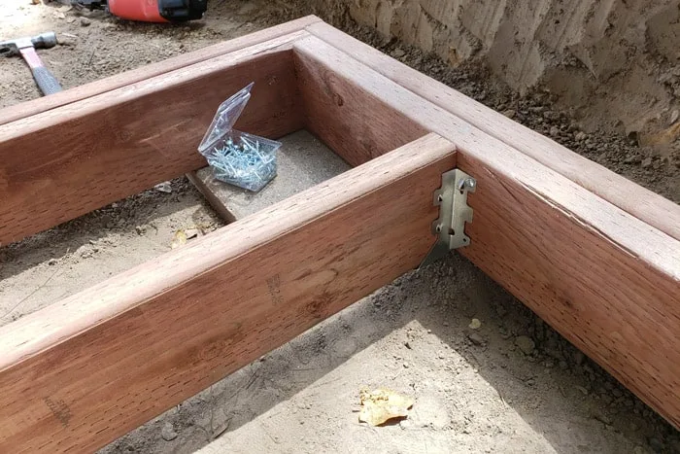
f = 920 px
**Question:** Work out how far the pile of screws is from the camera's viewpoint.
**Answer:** 143 cm.

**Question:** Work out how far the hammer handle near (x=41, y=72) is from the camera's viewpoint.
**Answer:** 183 cm.

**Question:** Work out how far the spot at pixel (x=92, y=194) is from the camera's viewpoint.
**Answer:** 136 cm.

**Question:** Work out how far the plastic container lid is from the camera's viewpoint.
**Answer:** 140 cm.

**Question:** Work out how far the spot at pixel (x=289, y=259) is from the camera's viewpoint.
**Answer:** 112 cm.

